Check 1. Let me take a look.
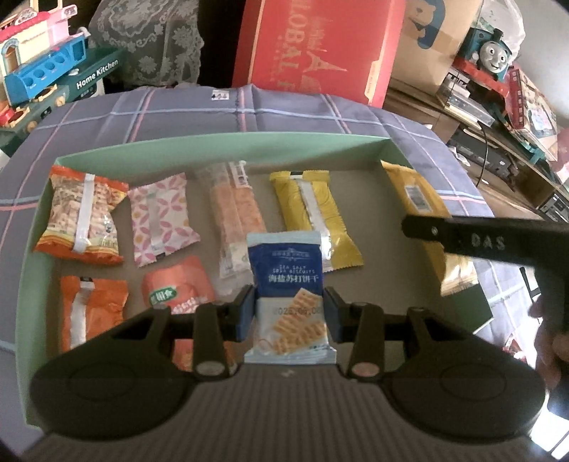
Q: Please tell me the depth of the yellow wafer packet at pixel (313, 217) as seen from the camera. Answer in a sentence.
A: The yellow wafer packet at pixel (313, 217) is at a depth of 9.5 inches.
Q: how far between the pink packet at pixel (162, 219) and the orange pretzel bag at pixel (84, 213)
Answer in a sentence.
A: The 3D distance between the pink packet at pixel (162, 219) and the orange pretzel bag at pixel (84, 213) comes to 2.9 inches.
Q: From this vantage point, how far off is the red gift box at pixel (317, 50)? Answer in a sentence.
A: From the lens, the red gift box at pixel (317, 50) is about 18.0 inches away.
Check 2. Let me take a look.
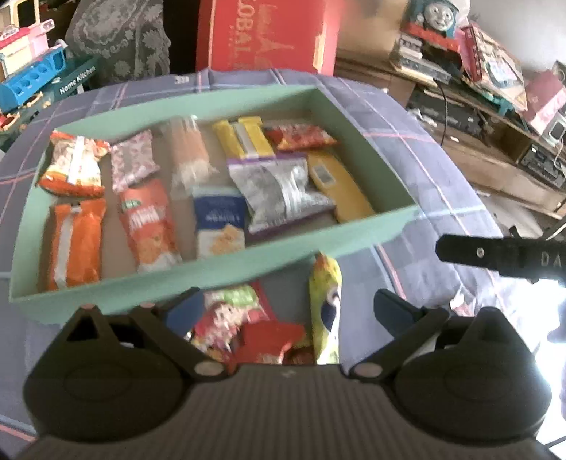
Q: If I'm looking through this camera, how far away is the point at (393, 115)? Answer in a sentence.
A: In camera coordinates, the point at (393, 115) has a depth of 18.7 inches.
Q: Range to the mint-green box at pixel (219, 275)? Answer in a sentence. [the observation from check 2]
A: The camera sees the mint-green box at pixel (219, 275) at a depth of 8.0 inches.
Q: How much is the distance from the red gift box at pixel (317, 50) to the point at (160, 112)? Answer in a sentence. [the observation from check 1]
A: A straight line from the red gift box at pixel (317, 50) to the point at (160, 112) would be 13.5 inches long.
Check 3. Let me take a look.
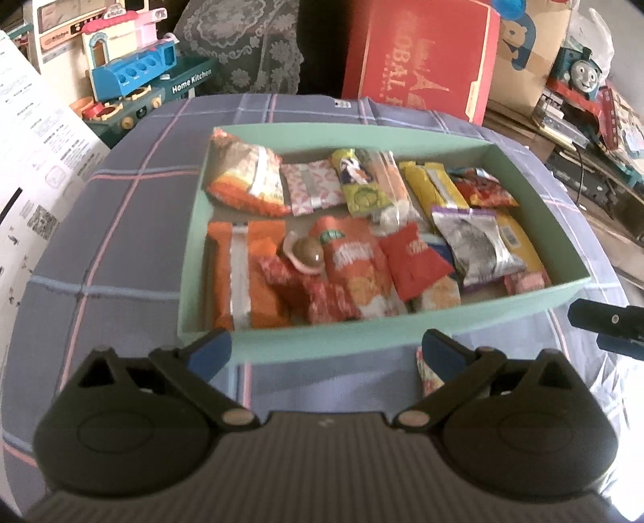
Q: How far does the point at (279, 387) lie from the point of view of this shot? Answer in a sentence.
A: The point at (279, 387) has a depth from the camera of 7.8 inches.
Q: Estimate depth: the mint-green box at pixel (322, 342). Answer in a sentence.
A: From the lens, the mint-green box at pixel (322, 342) is about 7.4 inches away.
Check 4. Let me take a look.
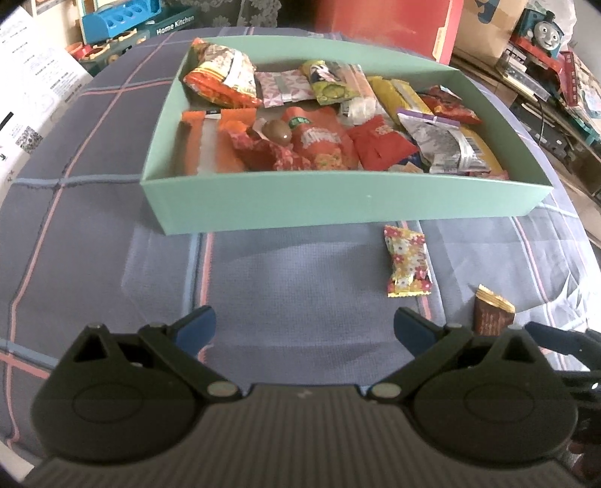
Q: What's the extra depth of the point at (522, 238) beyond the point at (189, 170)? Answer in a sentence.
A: The range offset of the point at (522, 238) beyond the point at (189, 170) is 2.0 inches.
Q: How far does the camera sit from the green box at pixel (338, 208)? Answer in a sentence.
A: Along the camera's viewing axis, the green box at pixel (338, 208) is 7.6 inches out.
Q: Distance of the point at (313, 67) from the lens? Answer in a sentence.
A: The point at (313, 67) sits 10.7 inches from the camera.
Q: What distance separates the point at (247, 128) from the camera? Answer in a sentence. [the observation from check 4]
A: From where the picture was taken, the point at (247, 128) is about 8.7 inches away.
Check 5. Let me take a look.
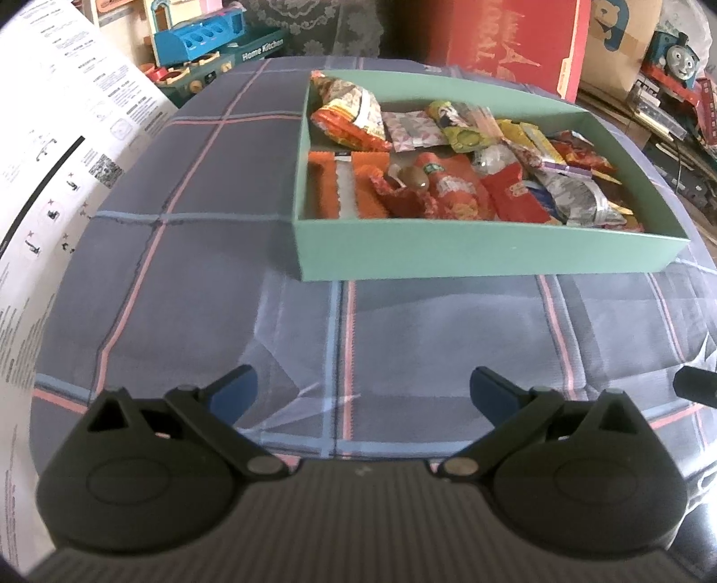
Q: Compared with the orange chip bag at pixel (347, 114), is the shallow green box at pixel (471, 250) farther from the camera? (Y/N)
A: N
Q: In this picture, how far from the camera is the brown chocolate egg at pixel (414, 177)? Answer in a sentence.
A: The brown chocolate egg at pixel (414, 177) is at a depth of 10.2 inches.
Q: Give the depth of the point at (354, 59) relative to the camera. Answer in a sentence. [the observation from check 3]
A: The z-distance from the camera to the point at (354, 59) is 21.8 inches.
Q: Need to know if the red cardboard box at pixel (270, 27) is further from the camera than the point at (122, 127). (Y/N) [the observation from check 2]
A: Y
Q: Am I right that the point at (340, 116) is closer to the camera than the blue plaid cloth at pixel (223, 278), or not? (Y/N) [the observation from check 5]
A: N
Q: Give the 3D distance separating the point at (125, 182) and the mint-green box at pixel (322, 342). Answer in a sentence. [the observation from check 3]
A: The direct distance between the point at (125, 182) and the mint-green box at pixel (322, 342) works out to 12.3 inches.
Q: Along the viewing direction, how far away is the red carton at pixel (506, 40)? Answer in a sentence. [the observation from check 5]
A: Measured from the camera, the red carton at pixel (506, 40) is 19.8 inches away.
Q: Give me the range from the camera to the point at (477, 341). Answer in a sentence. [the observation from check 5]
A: In camera coordinates, the point at (477, 341) has a depth of 8.2 inches.
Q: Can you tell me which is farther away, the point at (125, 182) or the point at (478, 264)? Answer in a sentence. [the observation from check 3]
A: In terms of distance to the camera, between the point at (125, 182) and the point at (478, 264) the larger belongs to the point at (125, 182).
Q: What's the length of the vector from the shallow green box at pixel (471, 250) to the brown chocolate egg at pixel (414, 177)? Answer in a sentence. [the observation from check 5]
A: The direct distance between the shallow green box at pixel (471, 250) and the brown chocolate egg at pixel (414, 177) works out to 3.4 inches.
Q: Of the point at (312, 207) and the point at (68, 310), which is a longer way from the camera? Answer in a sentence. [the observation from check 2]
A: Between the point at (312, 207) and the point at (68, 310), the object deeper in the scene is the point at (312, 207).
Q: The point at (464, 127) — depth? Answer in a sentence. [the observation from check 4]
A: The camera depth at the point at (464, 127) is 11.6 inches.
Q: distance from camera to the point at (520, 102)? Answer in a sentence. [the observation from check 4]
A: The range from the camera to the point at (520, 102) is 26.2 inches.
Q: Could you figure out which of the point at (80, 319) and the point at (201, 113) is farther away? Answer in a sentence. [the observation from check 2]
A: Given the point at (80, 319) and the point at (201, 113), the farther one from the lens is the point at (201, 113).
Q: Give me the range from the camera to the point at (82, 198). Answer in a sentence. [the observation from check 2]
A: Along the camera's viewing axis, the point at (82, 198) is 9.8 inches out.
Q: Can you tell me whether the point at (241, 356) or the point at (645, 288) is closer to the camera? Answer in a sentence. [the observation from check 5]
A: Of the point at (241, 356) and the point at (645, 288), the lower depth value goes to the point at (241, 356).
